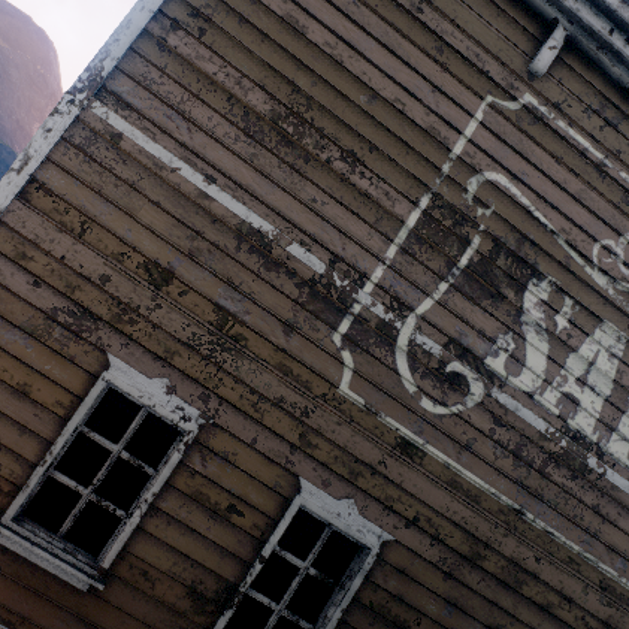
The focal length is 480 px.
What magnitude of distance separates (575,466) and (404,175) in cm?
333

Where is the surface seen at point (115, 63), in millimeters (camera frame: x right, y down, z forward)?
(-1709, -2150, 3901)

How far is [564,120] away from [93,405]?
17.4 feet

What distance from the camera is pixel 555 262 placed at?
513cm

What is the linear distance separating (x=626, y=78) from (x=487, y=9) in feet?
5.20

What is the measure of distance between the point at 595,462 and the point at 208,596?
396cm

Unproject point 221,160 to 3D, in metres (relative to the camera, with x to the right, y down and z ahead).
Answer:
(-0.84, -1.37, 4.17)

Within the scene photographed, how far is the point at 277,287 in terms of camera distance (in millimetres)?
4276

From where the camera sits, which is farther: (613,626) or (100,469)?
(613,626)

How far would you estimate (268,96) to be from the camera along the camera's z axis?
14.2 ft

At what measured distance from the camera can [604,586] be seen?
205 inches

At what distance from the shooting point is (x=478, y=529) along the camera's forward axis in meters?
4.79

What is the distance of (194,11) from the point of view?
4143 millimetres

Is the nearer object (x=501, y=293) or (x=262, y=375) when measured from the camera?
(x=262, y=375)

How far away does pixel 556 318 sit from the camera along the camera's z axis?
5112 mm

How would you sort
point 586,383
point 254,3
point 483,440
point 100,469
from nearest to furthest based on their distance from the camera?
point 100,469 < point 254,3 < point 483,440 < point 586,383

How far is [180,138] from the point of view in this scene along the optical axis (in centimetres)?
406

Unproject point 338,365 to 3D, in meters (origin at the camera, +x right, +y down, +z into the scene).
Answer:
(0.19, 0.47, 4.45)

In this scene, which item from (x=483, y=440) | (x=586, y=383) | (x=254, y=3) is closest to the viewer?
(x=254, y=3)

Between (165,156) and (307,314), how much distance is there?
1.87 m

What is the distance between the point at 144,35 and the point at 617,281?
203 inches

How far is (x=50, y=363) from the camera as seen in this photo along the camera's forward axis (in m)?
3.72

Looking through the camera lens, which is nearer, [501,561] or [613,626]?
[501,561]
